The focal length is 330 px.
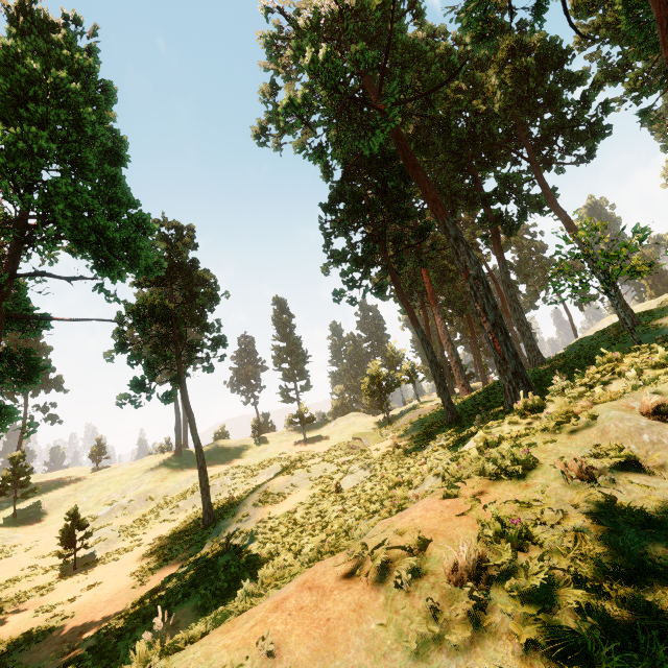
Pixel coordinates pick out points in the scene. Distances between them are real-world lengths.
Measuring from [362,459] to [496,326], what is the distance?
9.73m

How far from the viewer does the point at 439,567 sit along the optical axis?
2.72 m

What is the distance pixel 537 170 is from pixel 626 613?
103ft

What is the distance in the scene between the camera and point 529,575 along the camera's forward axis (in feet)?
7.73

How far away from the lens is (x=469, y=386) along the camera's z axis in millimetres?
29078

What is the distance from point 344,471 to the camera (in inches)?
726

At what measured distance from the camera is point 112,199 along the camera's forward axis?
15508 millimetres

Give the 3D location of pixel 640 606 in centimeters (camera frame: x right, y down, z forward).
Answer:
(181, 162, 198)

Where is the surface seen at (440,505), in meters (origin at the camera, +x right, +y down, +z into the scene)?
(1.18, 1.89, 3.67)

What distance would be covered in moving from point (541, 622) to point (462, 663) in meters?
0.57

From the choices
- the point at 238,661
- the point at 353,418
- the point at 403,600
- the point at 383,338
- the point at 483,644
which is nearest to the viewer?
the point at 483,644

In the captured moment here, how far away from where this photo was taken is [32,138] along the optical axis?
11.9 m

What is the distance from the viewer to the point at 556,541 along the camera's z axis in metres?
2.72

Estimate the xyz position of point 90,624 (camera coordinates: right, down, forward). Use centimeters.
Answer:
(-992, 1184, 1360)

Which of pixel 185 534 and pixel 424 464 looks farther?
pixel 185 534

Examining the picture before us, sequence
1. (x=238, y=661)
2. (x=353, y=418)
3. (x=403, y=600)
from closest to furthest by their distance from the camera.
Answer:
(x=238, y=661) < (x=403, y=600) < (x=353, y=418)

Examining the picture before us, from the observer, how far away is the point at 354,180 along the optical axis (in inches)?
993

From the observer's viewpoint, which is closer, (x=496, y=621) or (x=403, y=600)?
(x=496, y=621)

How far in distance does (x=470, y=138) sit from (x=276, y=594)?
32811 mm

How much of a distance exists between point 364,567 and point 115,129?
23645 mm

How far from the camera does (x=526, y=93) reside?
84.2ft

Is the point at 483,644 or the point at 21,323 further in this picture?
the point at 21,323

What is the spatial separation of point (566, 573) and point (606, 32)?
43.9 metres
